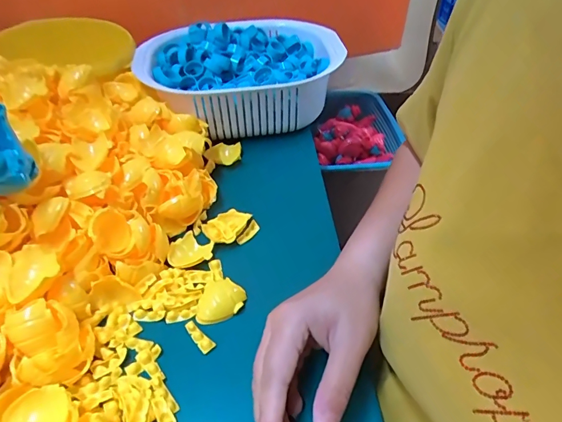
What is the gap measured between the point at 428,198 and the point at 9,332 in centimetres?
31.1

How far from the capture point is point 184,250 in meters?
0.40

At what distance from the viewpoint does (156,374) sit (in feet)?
1.06

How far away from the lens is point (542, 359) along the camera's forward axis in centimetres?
19.1

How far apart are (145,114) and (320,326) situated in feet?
1.03

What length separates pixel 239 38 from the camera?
0.59 metres

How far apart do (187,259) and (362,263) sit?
6.47 inches

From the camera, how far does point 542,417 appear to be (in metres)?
0.18

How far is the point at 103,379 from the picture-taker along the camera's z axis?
318 mm

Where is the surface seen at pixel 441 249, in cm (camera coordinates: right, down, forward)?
(9.2, 2.2, 24.0)

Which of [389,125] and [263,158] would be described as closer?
[263,158]

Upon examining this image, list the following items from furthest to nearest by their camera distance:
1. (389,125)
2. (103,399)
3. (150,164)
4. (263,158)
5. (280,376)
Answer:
1. (389,125)
2. (263,158)
3. (150,164)
4. (103,399)
5. (280,376)

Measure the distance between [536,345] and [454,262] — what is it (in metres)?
0.06

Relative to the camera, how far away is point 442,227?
24.2cm

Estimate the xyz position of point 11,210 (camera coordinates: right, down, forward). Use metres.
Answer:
(-0.221, -0.001, 0.342)

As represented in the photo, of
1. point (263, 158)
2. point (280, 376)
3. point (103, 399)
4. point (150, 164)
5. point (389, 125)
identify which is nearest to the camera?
point (280, 376)

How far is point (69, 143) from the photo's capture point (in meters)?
0.41

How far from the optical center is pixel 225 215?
43.5 cm

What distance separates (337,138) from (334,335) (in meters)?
0.86

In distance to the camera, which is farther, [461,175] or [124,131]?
[124,131]

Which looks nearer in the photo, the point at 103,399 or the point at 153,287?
the point at 103,399

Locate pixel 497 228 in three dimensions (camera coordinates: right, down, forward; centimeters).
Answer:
(11.0, 0.9, 21.2)

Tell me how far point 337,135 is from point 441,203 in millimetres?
868
